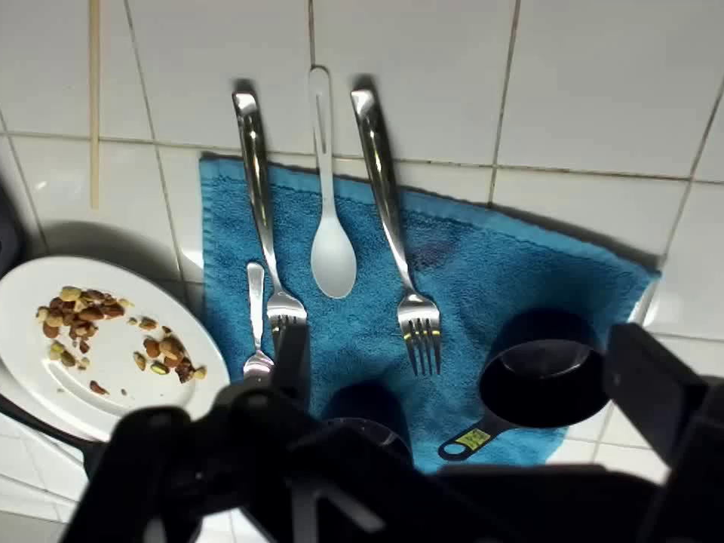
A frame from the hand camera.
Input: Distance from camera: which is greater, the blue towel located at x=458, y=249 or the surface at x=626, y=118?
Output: Probably the blue towel located at x=458, y=249.
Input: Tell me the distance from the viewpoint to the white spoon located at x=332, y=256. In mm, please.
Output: That's 368 mm.
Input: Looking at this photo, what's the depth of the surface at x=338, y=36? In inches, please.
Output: It's 12.2 in away.
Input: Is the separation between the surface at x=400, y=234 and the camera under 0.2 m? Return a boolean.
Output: False
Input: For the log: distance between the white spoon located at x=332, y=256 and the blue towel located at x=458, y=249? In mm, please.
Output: Looks like 83 mm.
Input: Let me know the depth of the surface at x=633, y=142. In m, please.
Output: Depth: 0.314 m.
